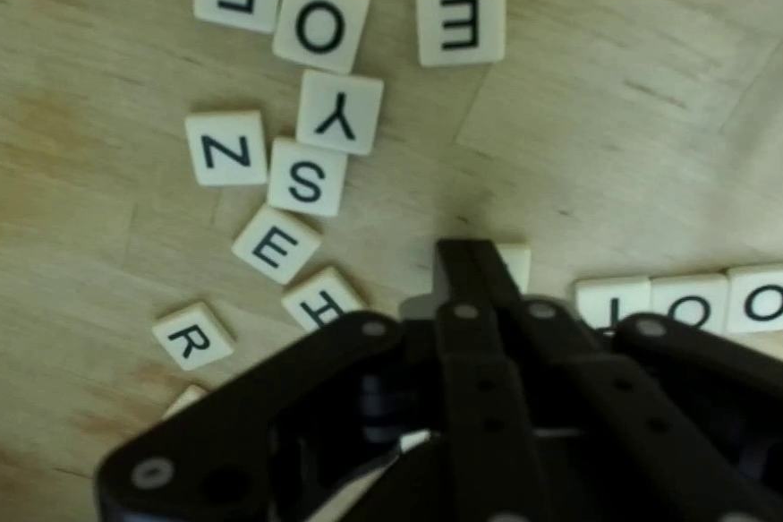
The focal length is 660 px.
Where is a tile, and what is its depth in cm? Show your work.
Location: (324, 9)
Endpoints: (279, 13), (362, 34)
Apparent size = sqrt((362 - 279)**2 + (34 - 13)**2) = 86 px
Actual size ~ 1.9 cm
Distance from the camera = focal length * actual size / apparent size = 660 * 1.9 / 86 = 14.6 cm
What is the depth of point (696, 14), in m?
0.14
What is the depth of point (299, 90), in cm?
15.6
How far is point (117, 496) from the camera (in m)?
0.08
